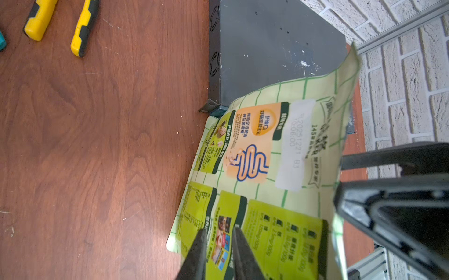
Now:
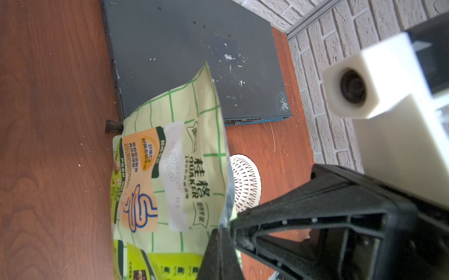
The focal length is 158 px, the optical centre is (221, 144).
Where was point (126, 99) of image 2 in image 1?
[223, 85]
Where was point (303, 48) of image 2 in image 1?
[373, 66]
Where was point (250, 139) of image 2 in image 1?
hidden
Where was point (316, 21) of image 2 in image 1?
[394, 39]
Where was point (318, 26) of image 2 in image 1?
[397, 44]
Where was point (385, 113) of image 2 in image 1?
out of view
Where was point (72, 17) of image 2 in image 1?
[190, 15]
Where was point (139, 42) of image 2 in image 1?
[238, 40]
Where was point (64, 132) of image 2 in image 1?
[172, 104]
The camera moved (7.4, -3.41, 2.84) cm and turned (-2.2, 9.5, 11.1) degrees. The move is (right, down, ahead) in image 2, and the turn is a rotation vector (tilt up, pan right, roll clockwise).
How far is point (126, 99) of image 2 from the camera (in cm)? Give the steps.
Same point in image 1: (223, 85)
Lens distortion: small
Corrected for the turn = (223, 85) rotated by (2.2, -9.5, -11.1) degrees = (184, 80)
Shift in x = 184 - 126 = 58 px
Pixels from centre = 184 - 221 = -37 px
Depth = (focal length * move right - pixels from centre * move ahead) / shift = (158 * 7.4 - (-37) * 2.84) / 58 = (1169.2 - (-105.08)) / 58 = 1274.28 / 58 = 22.0 cm
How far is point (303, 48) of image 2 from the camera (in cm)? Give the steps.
Same point in image 1: (373, 66)
Lens distortion: small, but non-square pixels can throw off triangulation
Estimated depth ~ 64.7 cm
